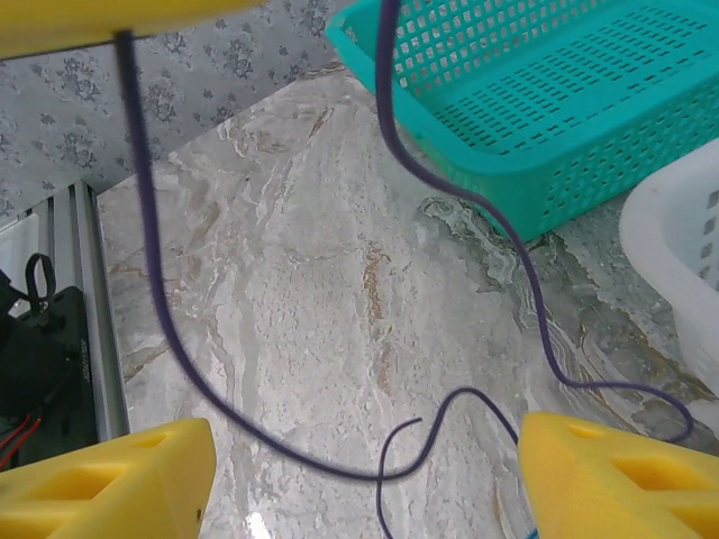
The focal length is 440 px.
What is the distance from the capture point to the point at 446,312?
0.939 ft

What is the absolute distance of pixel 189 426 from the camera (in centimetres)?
8.5

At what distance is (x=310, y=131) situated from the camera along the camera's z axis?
1.519 ft

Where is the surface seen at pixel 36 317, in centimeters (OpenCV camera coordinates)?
(-29.3, 4.3, 39.1)

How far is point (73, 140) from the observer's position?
52.7 centimetres

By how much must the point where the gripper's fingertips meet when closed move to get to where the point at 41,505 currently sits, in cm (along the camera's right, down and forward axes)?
(-4.5, -0.3, -3.3)

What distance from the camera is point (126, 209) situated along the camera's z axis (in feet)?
1.572

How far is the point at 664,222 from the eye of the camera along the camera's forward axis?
0.163 meters

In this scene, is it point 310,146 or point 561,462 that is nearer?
point 561,462

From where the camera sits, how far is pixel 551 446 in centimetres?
8.0

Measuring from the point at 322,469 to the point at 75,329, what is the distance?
25.3 cm

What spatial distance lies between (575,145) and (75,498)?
21.1cm

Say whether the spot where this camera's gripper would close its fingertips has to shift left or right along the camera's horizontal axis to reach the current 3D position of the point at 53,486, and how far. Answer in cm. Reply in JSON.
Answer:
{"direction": "left", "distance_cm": 4.9}

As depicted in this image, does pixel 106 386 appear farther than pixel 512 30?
No

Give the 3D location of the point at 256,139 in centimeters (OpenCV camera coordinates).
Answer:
(-11.6, -14.5, 48.6)

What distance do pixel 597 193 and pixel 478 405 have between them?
0.499 feet

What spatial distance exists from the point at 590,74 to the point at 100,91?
0.524 metres

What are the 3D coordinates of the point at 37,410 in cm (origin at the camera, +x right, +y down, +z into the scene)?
(-23.9, 10.4, 32.0)

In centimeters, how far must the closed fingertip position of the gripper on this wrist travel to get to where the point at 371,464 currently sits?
16.7

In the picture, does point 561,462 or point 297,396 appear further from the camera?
point 297,396

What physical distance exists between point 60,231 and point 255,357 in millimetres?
340

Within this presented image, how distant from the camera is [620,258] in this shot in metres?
0.272

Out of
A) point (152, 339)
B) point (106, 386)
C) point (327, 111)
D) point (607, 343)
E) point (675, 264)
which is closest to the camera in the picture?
point (675, 264)

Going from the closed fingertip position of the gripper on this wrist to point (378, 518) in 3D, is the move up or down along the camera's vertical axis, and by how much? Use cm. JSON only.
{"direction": "down", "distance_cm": 9.3}

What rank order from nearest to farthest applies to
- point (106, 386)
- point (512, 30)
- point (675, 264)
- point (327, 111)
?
1. point (675, 264)
2. point (106, 386)
3. point (512, 30)
4. point (327, 111)

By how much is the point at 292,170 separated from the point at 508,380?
0.286 metres

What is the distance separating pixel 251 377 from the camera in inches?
11.81
